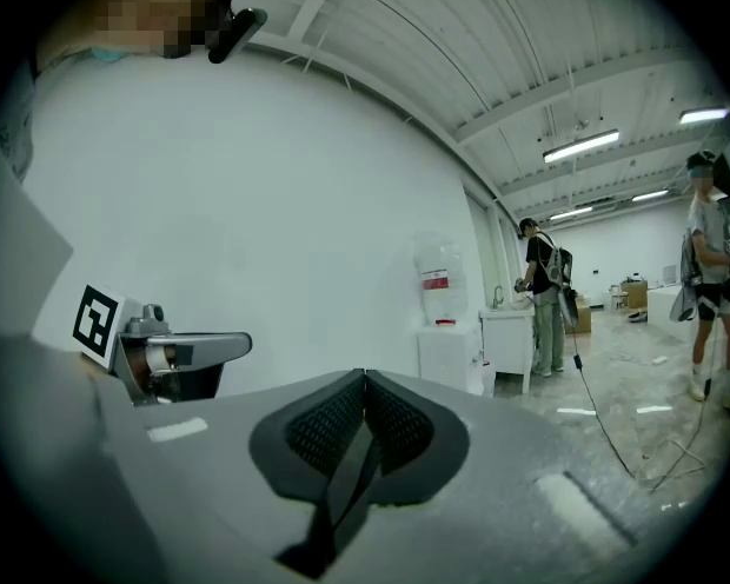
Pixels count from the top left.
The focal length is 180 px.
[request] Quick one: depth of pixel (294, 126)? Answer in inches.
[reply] The depth is 27 inches.
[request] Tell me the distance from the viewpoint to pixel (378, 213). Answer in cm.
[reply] Pixel (378, 213) sits about 95 centimeters away.
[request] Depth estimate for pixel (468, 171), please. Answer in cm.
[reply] Close to 212 centimeters.
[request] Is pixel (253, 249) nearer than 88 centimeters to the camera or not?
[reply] Yes.
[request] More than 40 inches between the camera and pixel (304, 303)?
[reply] No.
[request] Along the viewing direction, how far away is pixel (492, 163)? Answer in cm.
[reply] I'd say 197 centimeters.
